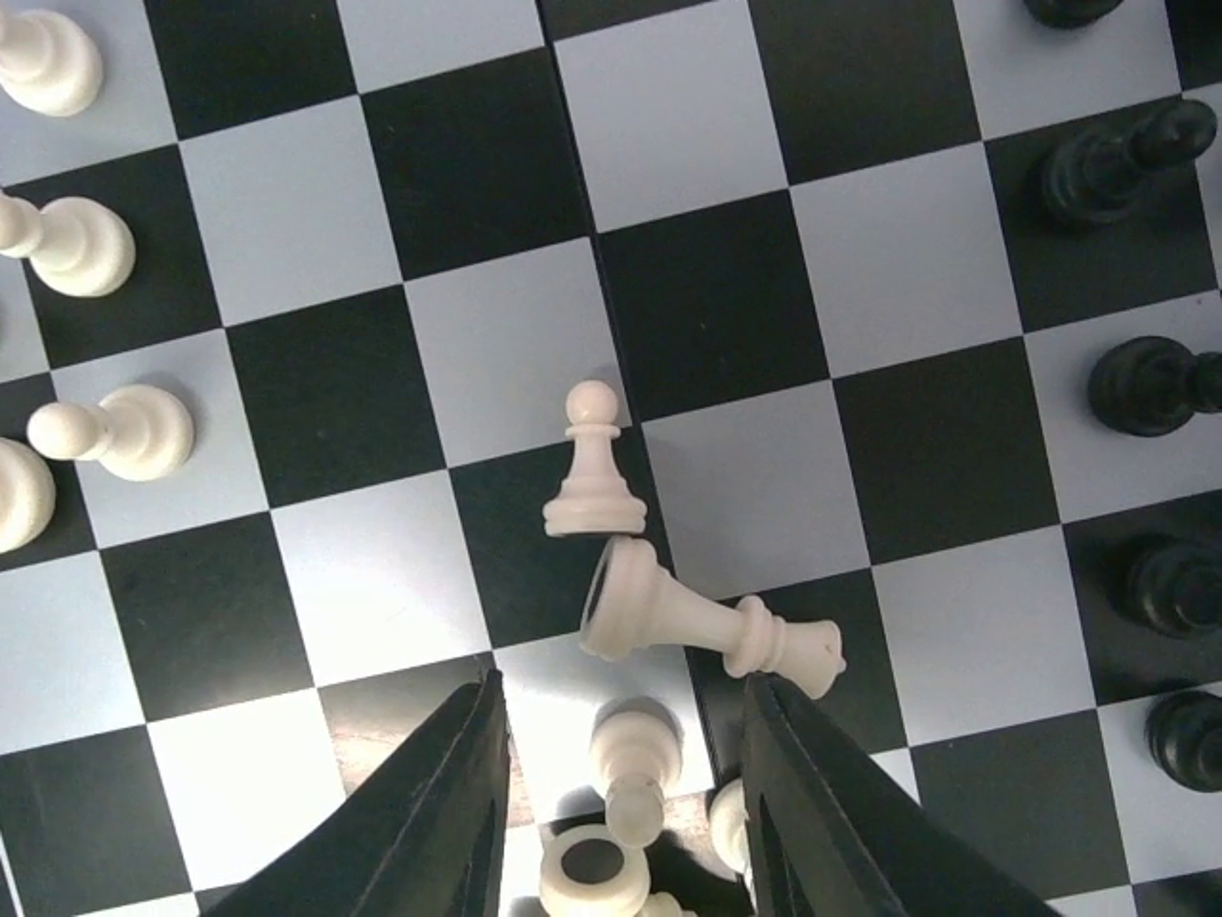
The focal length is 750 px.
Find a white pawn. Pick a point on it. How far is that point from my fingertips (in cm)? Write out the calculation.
Where the fingertips would meet: at (625, 721), depth ~ 9.6 cm
White pawn: at (138, 434), depth ~ 11.5 cm
Forward = object depth - fingertip depth = 11.5 - 9.6 = 1.9 cm
Right of the fingertips ~ -7.5 cm
Down from the fingertips ~ -3.7 cm
Straight-line distance = sqrt(forward**2 + right**2 + down**2) = sqrt(1.9**2 + (-7.5)**2 + (-3.7)**2) = 8.6 cm
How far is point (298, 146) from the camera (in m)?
0.122
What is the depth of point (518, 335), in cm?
12.2
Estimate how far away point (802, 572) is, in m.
0.123
